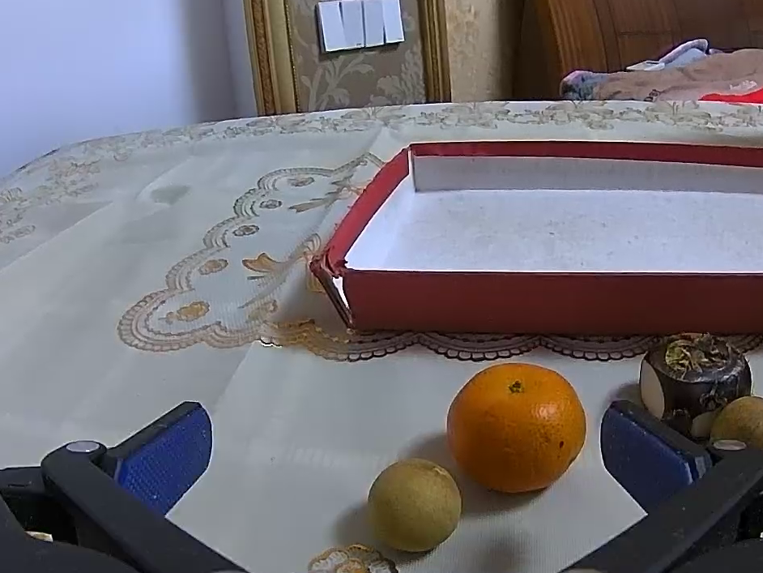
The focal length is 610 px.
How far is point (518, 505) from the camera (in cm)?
17.4
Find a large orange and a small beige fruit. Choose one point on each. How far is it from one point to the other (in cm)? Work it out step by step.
Large orange: at (518, 416), depth ≈ 17.1 cm
Small beige fruit: at (415, 503), depth ≈ 15.2 cm
Offset across the image ≈ 3.6 cm
Depth offset = 17.1 − 15.2 = 1.9 cm
Total distance = √(offset across the image² + depth offset²) = √(3.6² + 1.9²) = 4.1 cm
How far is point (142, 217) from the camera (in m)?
0.44
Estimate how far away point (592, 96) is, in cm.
115.6
